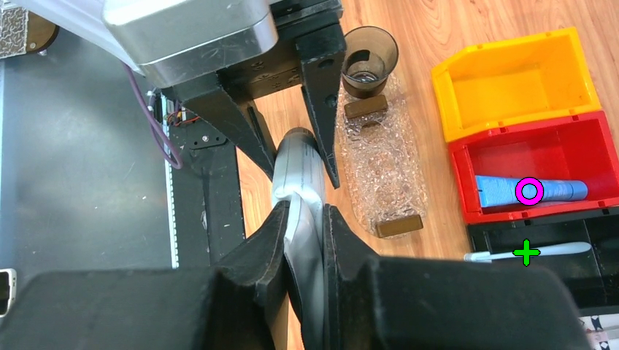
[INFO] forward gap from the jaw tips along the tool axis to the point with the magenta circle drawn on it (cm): 17
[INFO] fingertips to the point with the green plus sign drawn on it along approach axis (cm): 10
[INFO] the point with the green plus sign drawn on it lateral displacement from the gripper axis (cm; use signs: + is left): -30
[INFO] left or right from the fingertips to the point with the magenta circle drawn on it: right
